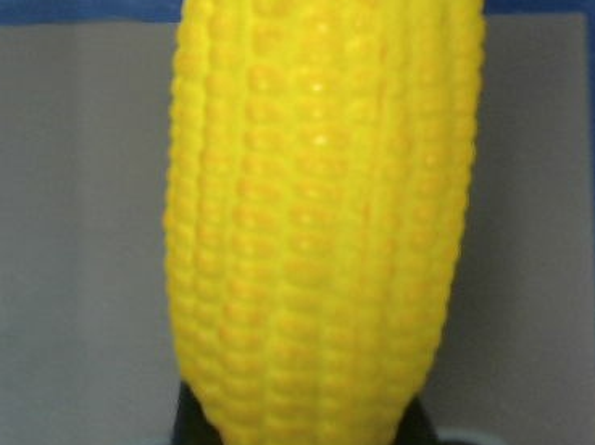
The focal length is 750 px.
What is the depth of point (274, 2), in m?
0.119
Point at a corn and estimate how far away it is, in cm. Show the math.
Position in the image: (321, 192)
Edge pixels: (168, 178), (467, 198)
Apparent span = √((467 - 168)² + (198 - 178)²) = 300 px
Physical span ≈ 5.2 cm
Distance from the camera = focal length × physical span / apparent span = 750 × 5.2 / 300 = 13.0 cm
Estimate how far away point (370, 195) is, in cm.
11.9
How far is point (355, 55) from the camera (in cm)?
11.7
